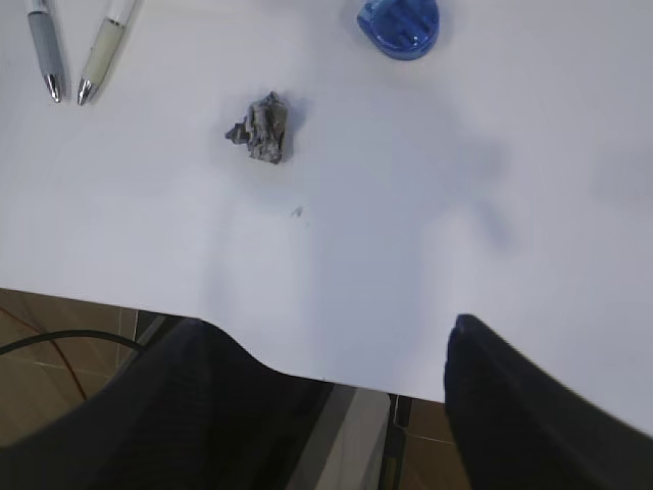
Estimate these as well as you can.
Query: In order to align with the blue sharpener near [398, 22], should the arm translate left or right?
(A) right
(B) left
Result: A
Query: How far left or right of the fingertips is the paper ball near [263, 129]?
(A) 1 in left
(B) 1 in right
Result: A
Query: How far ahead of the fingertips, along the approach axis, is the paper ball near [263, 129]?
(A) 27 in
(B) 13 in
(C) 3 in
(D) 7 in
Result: D
